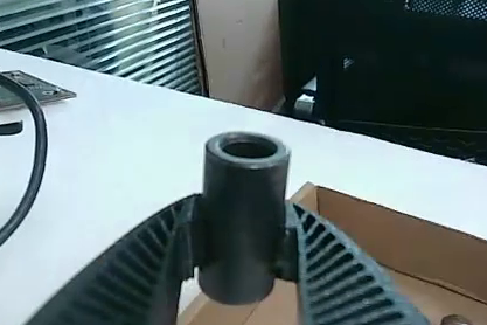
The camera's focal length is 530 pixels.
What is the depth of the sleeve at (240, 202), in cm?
12.9
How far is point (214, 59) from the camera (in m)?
1.13
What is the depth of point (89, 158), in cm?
44.7
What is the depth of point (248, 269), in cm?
12.4
